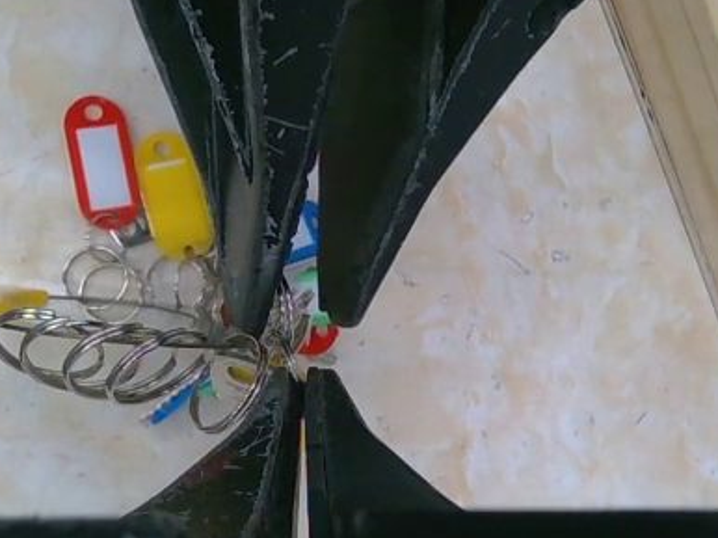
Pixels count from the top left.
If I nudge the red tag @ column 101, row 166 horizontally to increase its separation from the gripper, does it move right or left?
left

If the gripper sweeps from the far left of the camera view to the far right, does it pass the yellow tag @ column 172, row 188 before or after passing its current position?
before

